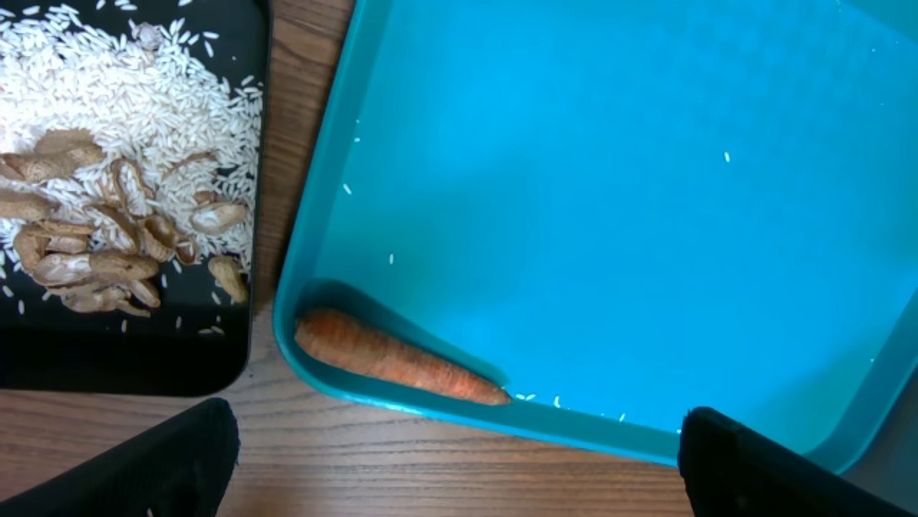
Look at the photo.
How far is the carrot at 395,358 laterally from where the fingertips are?
Options: right 3 cm | left 3 cm
left 3 cm
how far till the fingertips are even with the carrot at 395,358
Options: 12 cm | 24 cm | 93 cm | 47 cm
12 cm
